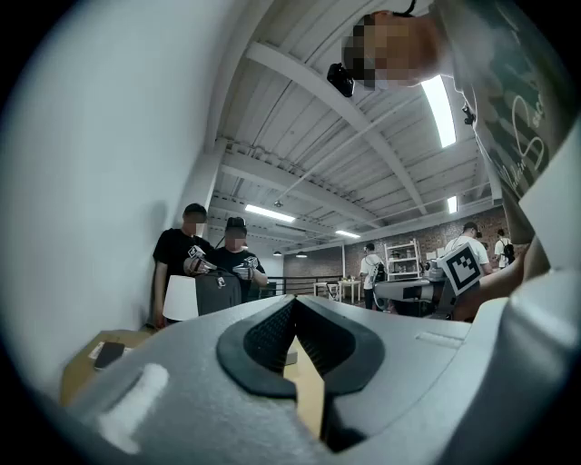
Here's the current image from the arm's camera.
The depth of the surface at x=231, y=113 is 54 in.
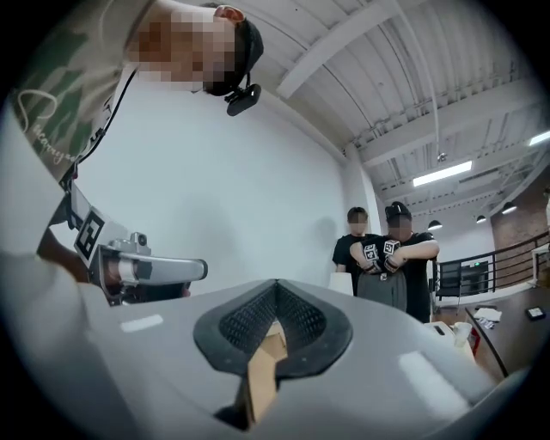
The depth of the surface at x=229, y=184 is 27 in.
